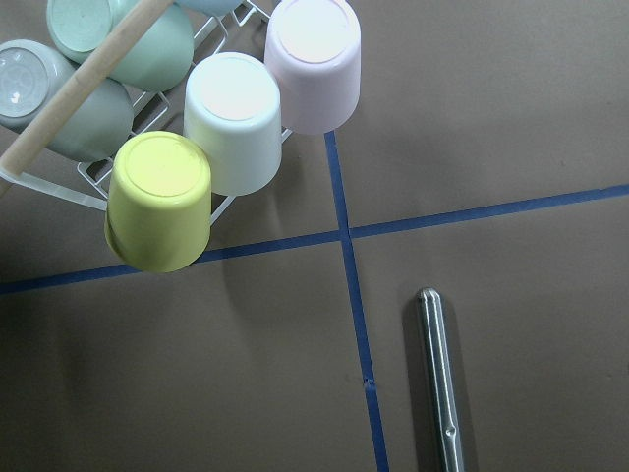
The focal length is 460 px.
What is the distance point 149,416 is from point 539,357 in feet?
1.145

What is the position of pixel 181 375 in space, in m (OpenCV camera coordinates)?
(-0.121, 0.123, 0.414)

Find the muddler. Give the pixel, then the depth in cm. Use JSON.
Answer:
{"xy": [439, 384], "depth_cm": 38.4}

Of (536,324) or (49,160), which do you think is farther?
(49,160)

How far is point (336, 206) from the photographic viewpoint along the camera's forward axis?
0.422 m

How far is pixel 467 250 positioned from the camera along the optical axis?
411 mm

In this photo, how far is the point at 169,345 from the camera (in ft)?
1.367

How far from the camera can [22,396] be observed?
0.419 meters

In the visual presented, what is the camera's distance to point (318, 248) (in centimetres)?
41.8

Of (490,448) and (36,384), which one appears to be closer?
(490,448)

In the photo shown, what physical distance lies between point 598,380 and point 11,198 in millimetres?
563

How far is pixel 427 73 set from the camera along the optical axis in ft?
1.409

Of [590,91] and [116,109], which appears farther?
[590,91]

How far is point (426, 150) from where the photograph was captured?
16.62 inches

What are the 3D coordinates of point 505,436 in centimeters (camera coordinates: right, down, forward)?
(16.4, 17.0, 39.3)

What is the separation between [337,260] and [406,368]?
113 millimetres

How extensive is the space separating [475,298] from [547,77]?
0.216m

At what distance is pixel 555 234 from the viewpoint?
408 mm
